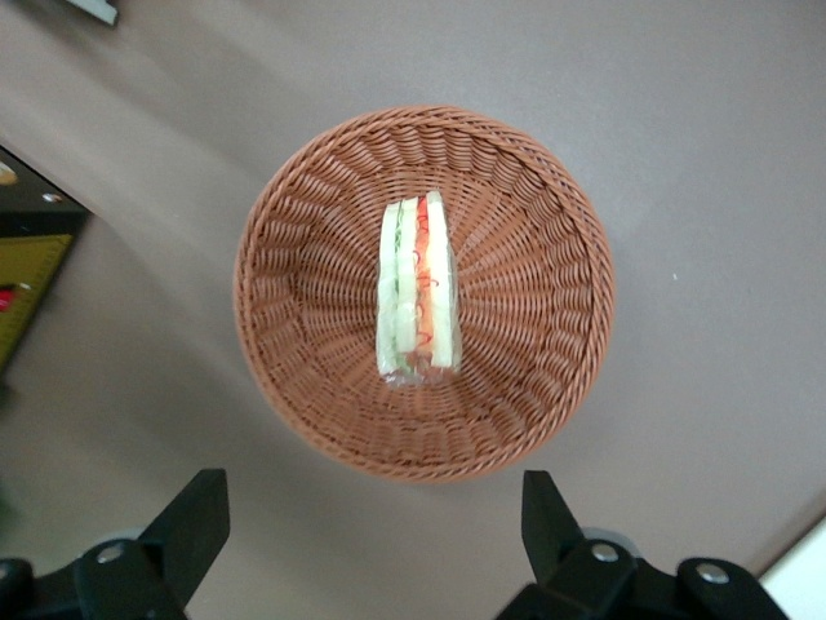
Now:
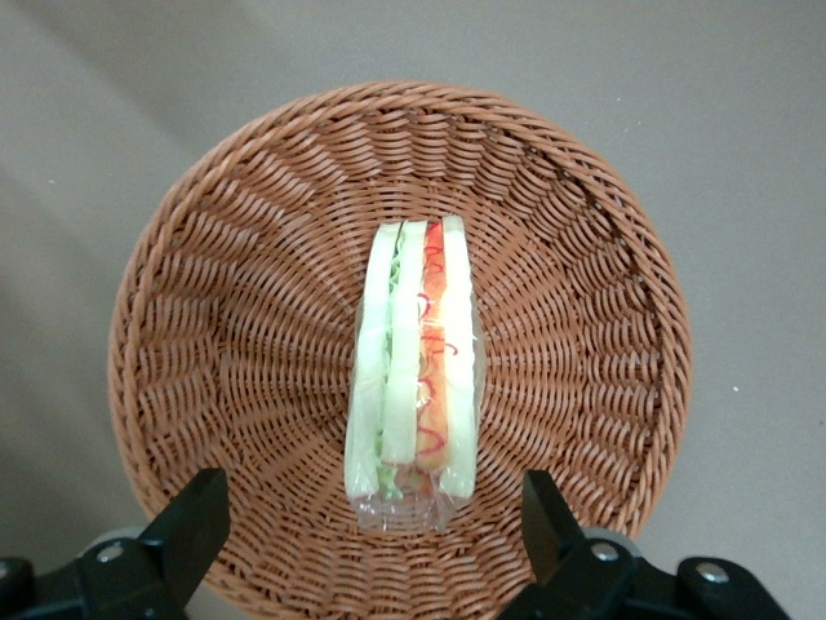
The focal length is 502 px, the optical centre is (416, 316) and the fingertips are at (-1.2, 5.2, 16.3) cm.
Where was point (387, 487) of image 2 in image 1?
[402, 366]
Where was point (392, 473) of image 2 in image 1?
[404, 358]
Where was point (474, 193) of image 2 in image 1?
[449, 168]
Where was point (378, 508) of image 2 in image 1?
[398, 378]
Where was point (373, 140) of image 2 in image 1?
[370, 150]
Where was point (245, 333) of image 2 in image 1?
[314, 293]
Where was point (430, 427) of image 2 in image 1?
[423, 330]
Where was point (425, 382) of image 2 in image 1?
[419, 305]
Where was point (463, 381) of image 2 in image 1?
[442, 301]
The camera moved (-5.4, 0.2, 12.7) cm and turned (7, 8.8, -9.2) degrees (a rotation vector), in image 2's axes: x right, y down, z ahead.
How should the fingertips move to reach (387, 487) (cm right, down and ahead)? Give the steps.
Same point in image 1: (402, 366)
Lens distortion: small
Without the rotation = (402, 366) rotated by (-7, -8.8, 9.2) degrees = (310, 421)
Shift in x = 310 - 387 = -77 px
Pixels from centre = 310 - 416 = -106 px
Depth = (focal length * move right - pixels from centre * move ahead) / shift = (502 * (-5.4) - (-106) * 12.7) / (-77) = (-2710.8 - (-1346.2)) / (-77) = -1364.6 / (-77) = 17.7 cm
Right of the camera = (x - centre x) * depth / focal length = (387 - 416) * 17.7 / 502 = -1.0 cm
Down from the camera = (y - centre y) * depth / focal length = (487 - 316) * 17.7 / 502 = 6.0 cm
From the fingertips = (right, down, depth) - fingertips = (-1.0, 6.0, 17.7) - (-1.2, 5.2, 16.3) = (0.2, 0.8, 1.4) cm
Would closing now pinch that exact spot? maybe
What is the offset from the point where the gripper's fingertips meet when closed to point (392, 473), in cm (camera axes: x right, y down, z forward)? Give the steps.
Same point in image 1: (404, 358)
Lens distortion: small
Without the rotation = (404, 358) rotated by (-7, -8.8, 9.2) degrees = (313, 413)
Shift in x = 313 - 392 = -79 px
Pixels from centre = 313 - 416 = -103 px
Depth = (focal length * move right - pixels from centre * move ahead) / shift = (502 * (-5.4) - (-103) * 12.7) / (-79) = (-2710.8 - (-1308.1)) / (-79) = -1402.7 / (-79) = 17.8 cm
Right of the camera = (x - centre x) * depth / focal length = (392 - 416) * 17.8 / 502 = -0.9 cm
Down from the camera = (y - centre y) * depth / focal length = (473 - 316) * 17.8 / 502 = 5.6 cm
From the fingertips = (right, down, depth) - fingertips = (-0.9, 5.6, 17.8) - (-1.2, 5.2, 16.3) = (0.3, 0.4, 1.5) cm
Would closing now pinch that exact spot? maybe
